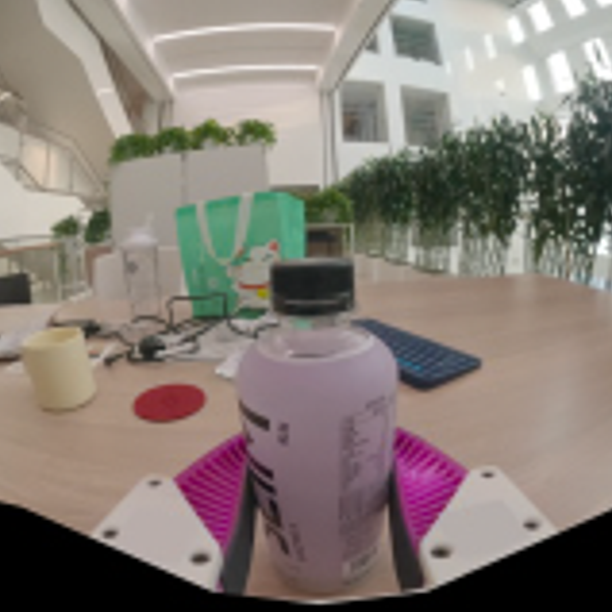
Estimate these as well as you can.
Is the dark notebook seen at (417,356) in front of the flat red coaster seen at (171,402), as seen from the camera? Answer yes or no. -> no
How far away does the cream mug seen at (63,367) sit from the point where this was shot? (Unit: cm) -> 31.6 cm
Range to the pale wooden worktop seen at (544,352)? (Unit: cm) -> 42.6 cm
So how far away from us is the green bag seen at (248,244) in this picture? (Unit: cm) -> 68.2 cm
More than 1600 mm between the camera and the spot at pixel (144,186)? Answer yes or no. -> yes
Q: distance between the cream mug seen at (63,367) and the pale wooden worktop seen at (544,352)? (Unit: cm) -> 67.0 cm
